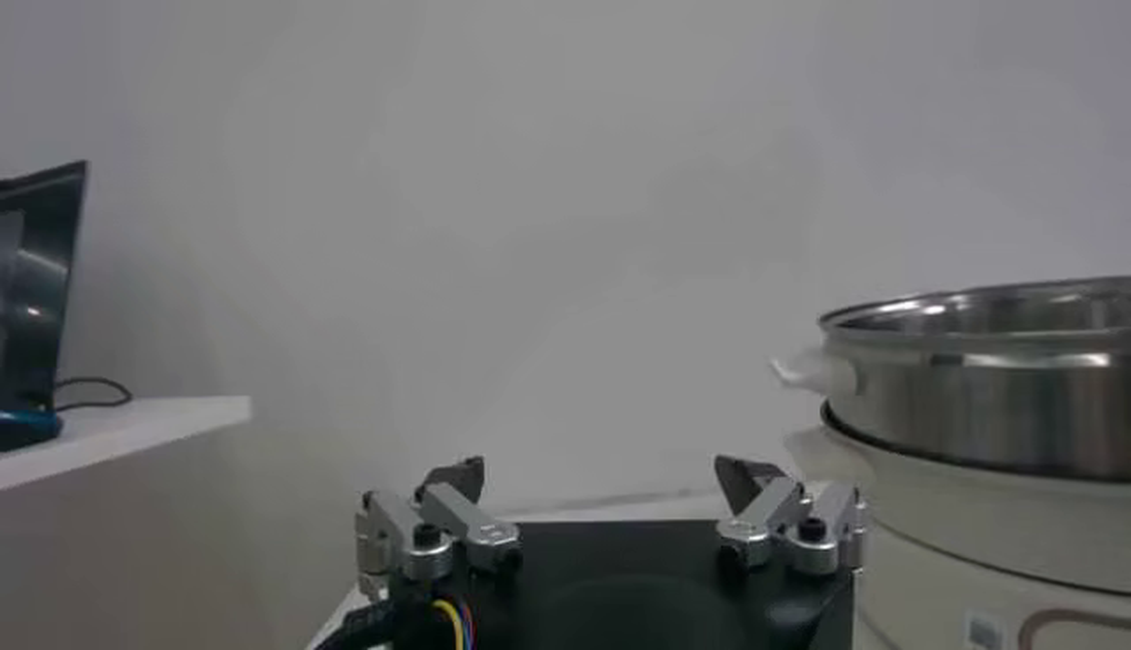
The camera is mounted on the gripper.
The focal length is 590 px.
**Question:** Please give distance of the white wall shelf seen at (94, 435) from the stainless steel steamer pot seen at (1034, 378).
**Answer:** 54.9 cm

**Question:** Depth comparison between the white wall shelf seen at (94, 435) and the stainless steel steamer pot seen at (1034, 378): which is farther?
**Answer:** the white wall shelf

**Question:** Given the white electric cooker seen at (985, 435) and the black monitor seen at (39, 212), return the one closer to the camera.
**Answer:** the white electric cooker

